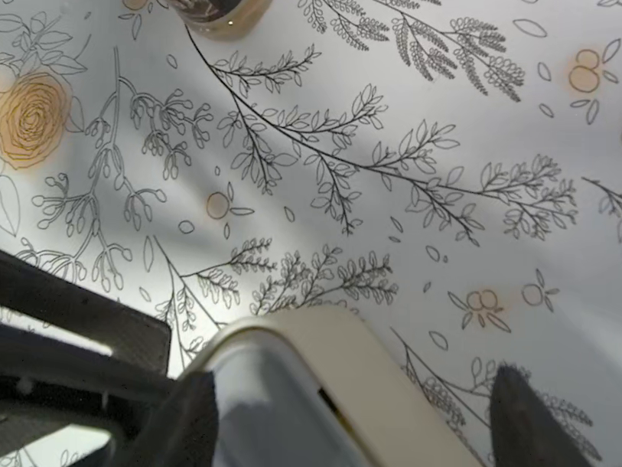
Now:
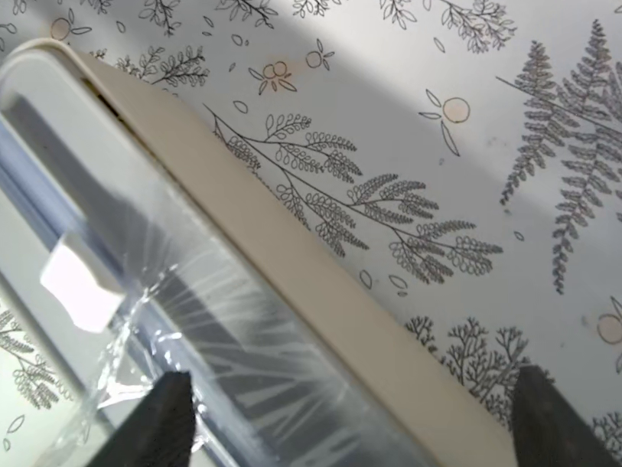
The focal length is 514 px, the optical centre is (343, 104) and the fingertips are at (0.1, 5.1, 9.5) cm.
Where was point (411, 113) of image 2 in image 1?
out of view
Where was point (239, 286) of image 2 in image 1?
out of view
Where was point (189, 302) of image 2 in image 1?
out of view
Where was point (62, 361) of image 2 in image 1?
out of view
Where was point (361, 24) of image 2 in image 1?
[594, 259]
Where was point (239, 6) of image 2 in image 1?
[434, 211]
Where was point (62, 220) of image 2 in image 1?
out of view
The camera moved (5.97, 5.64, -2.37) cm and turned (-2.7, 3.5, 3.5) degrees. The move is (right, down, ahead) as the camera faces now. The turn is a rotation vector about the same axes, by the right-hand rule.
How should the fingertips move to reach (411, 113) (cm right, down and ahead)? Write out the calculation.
In image 1: out of view, so can't triangulate
Depth by eye ≈ 17.0 cm
Right of the camera = (x - centre x) × depth / focal length = (411 - 343) × 17.0 / 514 = 2.2 cm
Down from the camera = (y - centre y) × depth / focal length = (113 - 104) × 17.0 / 514 = 0.3 cm
From the fingertips = (right, down, depth) - fingertips = (2.2, 0.3, 17.0) - (0.1, 5.1, 9.5) = (2.1, -4.8, 7.5) cm
Between the fingers? no
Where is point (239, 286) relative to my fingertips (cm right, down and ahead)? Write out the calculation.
In image 1: out of view, so can't triangulate
Depth by eye ≈ 10.6 cm
Right of the camera ≈ -2.2 cm
Down from the camera ≈ 3.5 cm
From the fingertips = (right, down, depth) - fingertips = (-2.2, 3.5, 10.6) - (0.1, 5.1, 9.5) = (-2.3, -1.6, 1.1) cm
Between the fingers? no
